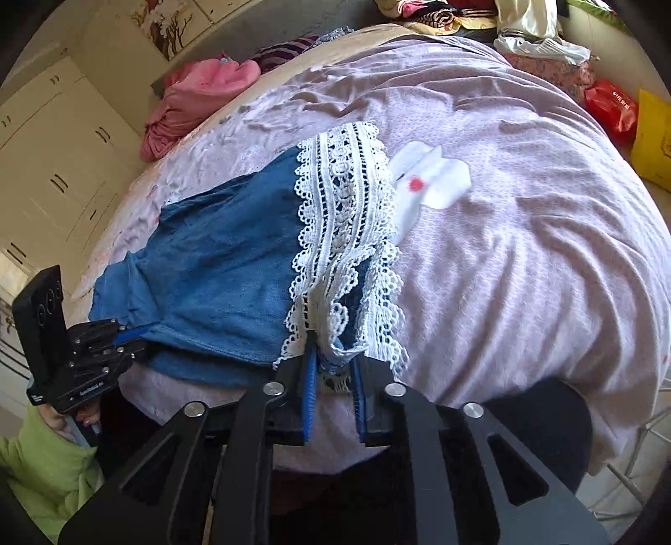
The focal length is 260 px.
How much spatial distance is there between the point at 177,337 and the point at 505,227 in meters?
0.253

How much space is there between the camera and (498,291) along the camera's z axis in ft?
0.363

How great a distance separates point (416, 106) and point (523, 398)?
280mm

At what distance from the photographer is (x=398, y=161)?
0.191 m

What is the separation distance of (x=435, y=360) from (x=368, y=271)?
5.7cm

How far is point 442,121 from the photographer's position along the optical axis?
0.204m

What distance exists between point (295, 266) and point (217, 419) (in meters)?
0.117

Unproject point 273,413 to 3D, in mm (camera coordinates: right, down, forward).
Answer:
(-18, 42, 69)

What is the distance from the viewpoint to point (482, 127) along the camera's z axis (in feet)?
0.579

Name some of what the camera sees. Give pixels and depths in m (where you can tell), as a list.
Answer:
- pink garment [196, 97]: 0.982 m
- lace hem [344, 201]

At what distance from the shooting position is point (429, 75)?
231mm

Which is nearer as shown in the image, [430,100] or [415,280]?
[415,280]

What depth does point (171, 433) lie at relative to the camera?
0.052 meters

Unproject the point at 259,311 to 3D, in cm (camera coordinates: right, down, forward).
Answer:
(-4.9, 2.4, 16.5)

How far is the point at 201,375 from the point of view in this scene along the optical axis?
188mm

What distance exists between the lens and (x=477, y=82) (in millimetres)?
199

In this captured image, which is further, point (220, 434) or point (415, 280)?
point (415, 280)

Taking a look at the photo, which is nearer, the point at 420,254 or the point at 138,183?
the point at 420,254
